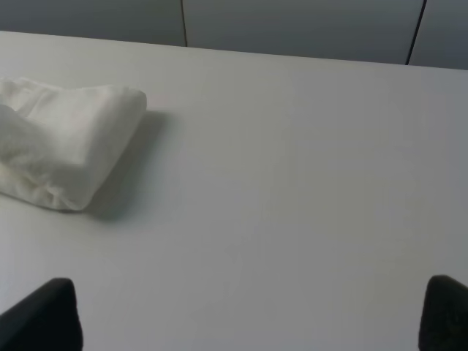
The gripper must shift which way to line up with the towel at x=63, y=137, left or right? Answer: Left
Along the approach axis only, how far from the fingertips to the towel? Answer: 0.355 metres
